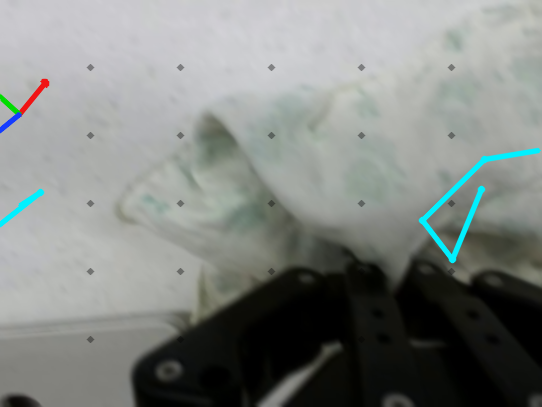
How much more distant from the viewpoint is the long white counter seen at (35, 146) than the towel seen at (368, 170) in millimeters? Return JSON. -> {"answer_mm": 37}
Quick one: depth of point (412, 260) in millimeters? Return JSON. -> {"answer_mm": 132}
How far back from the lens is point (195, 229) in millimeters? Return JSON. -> {"answer_mm": 156}
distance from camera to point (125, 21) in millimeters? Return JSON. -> {"answer_mm": 154}
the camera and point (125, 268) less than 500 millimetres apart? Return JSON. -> {"answer": true}
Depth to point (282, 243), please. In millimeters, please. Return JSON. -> {"answer_mm": 152}
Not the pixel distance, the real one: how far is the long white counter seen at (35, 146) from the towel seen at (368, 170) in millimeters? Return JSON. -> {"answer_mm": 135}
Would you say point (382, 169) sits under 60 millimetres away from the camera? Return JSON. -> {"answer": false}
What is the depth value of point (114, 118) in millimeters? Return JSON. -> {"answer_mm": 168}
